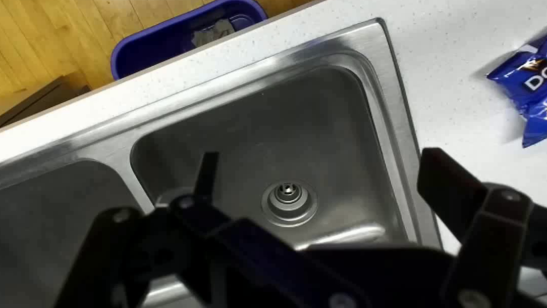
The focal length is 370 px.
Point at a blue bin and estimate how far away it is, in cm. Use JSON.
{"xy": [131, 54], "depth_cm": 91.3}
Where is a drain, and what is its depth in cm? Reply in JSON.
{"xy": [288, 201], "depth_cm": 74.8}
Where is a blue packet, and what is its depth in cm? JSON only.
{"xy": [533, 74], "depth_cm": 44.7}
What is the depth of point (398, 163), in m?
0.547
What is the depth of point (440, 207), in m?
0.142
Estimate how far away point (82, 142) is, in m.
0.532
